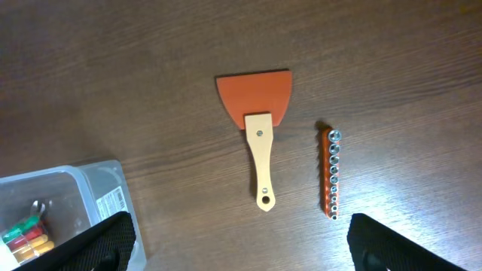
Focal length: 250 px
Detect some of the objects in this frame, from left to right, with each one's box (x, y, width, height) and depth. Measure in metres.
gray plastic bin: [0, 160, 146, 111]; 0.351 m
red plastic object: [8, 224, 36, 27]; 0.331 m
yellow plastic object: [12, 234, 36, 20]; 0.332 m
yellow plastic object: [14, 241, 40, 22]; 0.326 m
orange scraper: [216, 70, 76, 142]; 0.319 m
orange socket set: [320, 128, 22, 93]; 0.311 m

